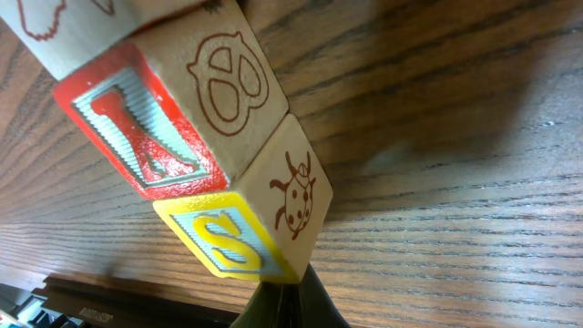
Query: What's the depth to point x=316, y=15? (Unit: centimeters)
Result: About 6.1 cm
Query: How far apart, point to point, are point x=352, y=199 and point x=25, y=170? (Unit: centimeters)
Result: About 18.3 cm
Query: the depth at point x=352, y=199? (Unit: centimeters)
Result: About 9.0 cm
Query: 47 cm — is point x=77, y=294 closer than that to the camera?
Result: Yes
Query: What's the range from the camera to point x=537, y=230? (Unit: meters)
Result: About 0.075 m
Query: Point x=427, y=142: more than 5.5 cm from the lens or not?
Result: Yes
